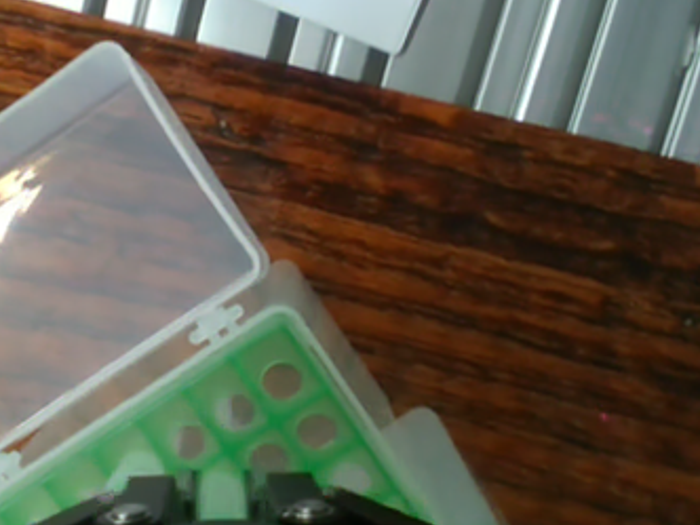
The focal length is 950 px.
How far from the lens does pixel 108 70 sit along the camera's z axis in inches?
11.74

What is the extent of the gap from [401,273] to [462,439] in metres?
0.08

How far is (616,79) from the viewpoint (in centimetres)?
40.2

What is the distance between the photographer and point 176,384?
27.7 centimetres

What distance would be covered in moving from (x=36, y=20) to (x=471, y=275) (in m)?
0.21

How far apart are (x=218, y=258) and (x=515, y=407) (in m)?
0.14

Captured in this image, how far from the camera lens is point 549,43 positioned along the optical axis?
39.8 cm

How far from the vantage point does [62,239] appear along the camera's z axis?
1.283ft

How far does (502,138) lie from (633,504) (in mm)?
167

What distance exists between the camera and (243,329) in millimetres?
279

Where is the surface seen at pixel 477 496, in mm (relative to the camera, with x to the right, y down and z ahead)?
(43, 80, 337)

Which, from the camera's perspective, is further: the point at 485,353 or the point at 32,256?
the point at 485,353

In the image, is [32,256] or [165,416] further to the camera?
[32,256]

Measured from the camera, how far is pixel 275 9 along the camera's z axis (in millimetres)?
388

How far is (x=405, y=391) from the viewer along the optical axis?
41.7 cm

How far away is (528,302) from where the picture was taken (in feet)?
1.36

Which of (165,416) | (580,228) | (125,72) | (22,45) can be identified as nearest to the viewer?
(165,416)

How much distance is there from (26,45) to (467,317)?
0.22 metres

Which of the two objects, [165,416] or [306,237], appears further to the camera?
[306,237]

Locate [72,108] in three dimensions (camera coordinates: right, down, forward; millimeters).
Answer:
(-92, -51, 307)

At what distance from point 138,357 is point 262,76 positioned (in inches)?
5.85

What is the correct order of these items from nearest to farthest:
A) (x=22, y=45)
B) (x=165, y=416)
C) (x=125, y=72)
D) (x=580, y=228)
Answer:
1. (x=165, y=416)
2. (x=125, y=72)
3. (x=22, y=45)
4. (x=580, y=228)

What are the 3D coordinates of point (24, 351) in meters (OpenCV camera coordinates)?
(-0.135, 0.037, 0.386)
